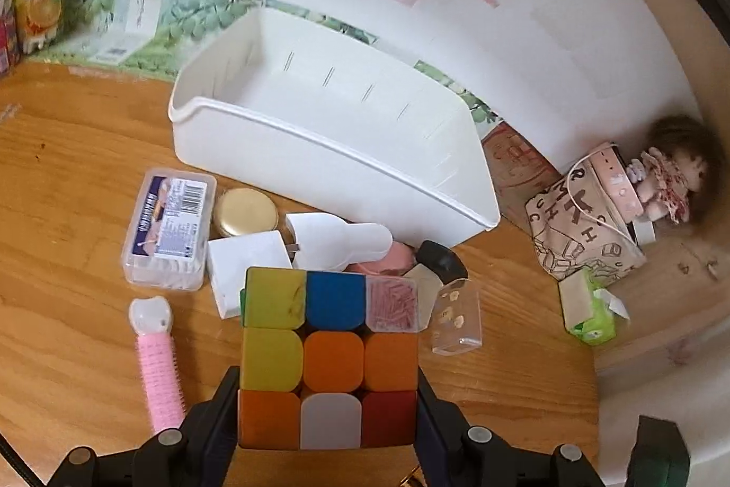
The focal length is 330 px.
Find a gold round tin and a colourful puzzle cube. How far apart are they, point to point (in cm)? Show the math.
Gold round tin: pixel (244, 211), depth ≈ 25.6 cm
Colourful puzzle cube: pixel (329, 354), depth ≈ 8.8 cm
Gap across the image ≈ 10.5 cm
Depth gap = 25.6 − 8.8 = 16.8 cm
Straight-line distance = √(gap across the image² + depth gap²) = √(10.5² + 16.8²) = 19.8 cm
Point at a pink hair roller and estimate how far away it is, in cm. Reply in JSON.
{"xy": [159, 370], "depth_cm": 18.0}
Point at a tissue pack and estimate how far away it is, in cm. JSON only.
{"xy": [588, 306], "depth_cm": 38.4}
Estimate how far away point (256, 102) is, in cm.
33.6
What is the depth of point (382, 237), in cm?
26.4
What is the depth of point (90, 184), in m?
0.224
